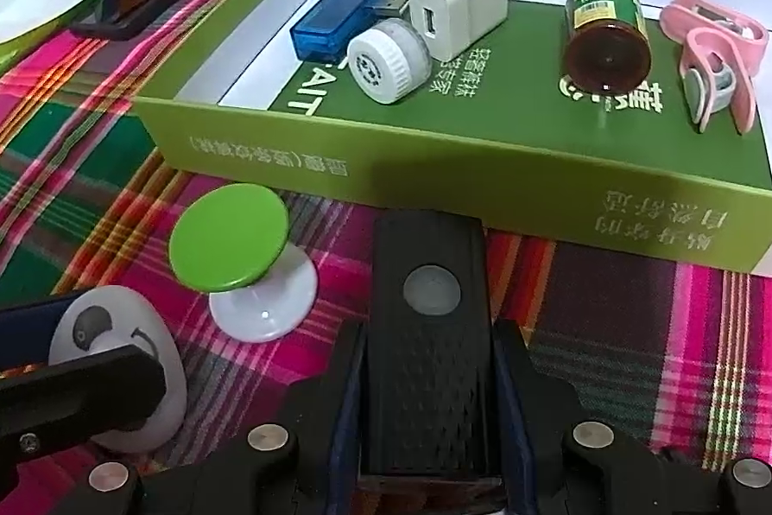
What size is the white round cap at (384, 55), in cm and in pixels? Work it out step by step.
True span ≈ 2.7 cm
Edges: (367, 29), (410, 93)
Span in pixels = √((410 − 367)² + (93 − 29)²) = 77 px
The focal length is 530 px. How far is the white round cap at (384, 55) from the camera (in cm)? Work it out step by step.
Depth = focal length × true span / span in pixels = 530 × 2.7 / 77 = 18.6 cm
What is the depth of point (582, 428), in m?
0.08
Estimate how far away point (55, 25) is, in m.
0.28
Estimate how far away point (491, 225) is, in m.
0.15
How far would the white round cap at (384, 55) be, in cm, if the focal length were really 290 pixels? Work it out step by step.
Depth = focal length × true span / span in pixels = 290 × 2.7 / 77 = 10.2 cm
